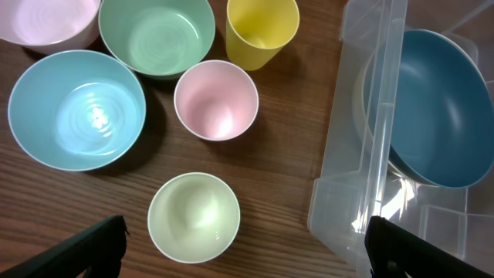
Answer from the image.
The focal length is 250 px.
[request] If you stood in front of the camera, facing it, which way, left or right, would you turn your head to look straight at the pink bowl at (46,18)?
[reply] Right.
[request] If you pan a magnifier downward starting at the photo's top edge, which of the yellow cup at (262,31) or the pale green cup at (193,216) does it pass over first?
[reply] The yellow cup.
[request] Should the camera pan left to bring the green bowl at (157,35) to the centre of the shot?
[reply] Yes.
